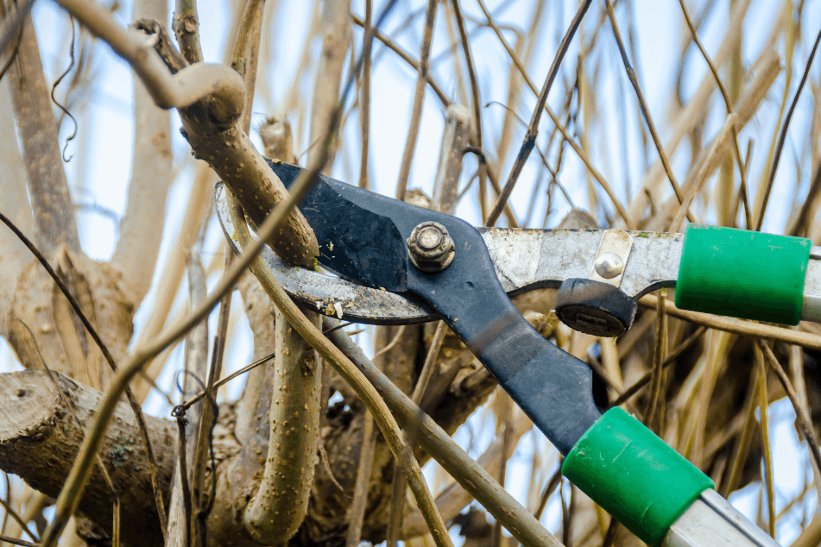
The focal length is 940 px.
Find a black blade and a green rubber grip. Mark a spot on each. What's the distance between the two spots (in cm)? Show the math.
Black blade: at (454, 296), depth ≈ 40.1 cm
Green rubber grip: at (634, 475), depth ≈ 34.8 cm
Difference in the image plane ≈ 9.2 cm
Depth difference = 40.1 - 34.8 = 5.3 cm
Straight-line distance = √(difference in the image plane² + depth difference²) = √(9.2² + 5.3²) = 10.6 cm
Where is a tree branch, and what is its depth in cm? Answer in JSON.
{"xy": [41, 148], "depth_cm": 60.4}
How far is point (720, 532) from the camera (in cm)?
33.8
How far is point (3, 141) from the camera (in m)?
0.636
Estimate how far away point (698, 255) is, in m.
0.378
